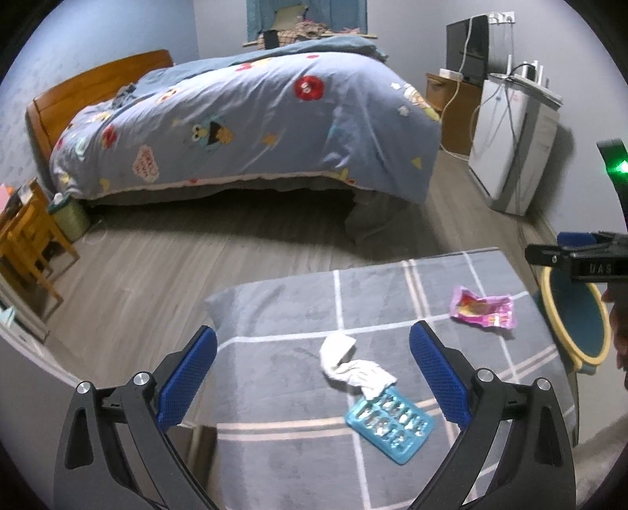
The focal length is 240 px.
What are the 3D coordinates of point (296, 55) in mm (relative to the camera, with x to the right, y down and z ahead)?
(-57, -643, 557)

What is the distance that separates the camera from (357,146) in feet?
1.78

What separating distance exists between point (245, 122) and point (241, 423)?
0.68 meters

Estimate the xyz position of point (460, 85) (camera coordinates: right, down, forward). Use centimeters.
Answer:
(86.5, -102.9, 95.3)

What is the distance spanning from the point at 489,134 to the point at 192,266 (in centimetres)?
136.4

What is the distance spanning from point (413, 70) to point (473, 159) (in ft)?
6.74

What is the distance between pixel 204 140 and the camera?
24.67 inches

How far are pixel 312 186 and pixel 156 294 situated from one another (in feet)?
1.96

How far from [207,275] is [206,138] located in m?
0.42

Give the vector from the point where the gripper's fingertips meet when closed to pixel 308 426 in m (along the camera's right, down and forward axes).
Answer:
(-0.006, 0.157, 0.099)

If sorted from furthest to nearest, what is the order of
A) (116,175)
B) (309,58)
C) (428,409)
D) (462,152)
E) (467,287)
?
(462,152)
(116,175)
(309,58)
(467,287)
(428,409)

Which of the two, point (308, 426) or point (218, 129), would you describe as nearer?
point (308, 426)

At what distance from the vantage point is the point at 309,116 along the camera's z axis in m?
0.54

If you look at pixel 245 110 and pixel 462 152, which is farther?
pixel 462 152

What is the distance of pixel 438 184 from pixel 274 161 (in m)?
0.80

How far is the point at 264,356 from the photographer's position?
11.48 inches

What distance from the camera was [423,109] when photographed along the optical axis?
477mm

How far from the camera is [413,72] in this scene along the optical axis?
206.9 cm

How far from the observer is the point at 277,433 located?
22.3 cm

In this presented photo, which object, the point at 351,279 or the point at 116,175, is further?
the point at 116,175

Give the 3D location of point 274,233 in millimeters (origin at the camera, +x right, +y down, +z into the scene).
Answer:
(-134, -86, 798)

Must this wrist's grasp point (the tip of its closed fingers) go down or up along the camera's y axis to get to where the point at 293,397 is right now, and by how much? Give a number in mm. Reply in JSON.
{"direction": "down", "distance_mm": 131}

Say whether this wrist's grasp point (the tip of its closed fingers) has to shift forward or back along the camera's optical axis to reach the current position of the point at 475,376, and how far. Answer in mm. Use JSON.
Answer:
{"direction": "back", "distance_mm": 68}

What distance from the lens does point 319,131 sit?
559 mm

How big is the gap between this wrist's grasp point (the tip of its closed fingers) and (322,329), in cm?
19.7

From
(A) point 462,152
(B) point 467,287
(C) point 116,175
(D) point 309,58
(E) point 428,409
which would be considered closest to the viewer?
(E) point 428,409

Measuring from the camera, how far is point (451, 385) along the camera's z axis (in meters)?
0.07
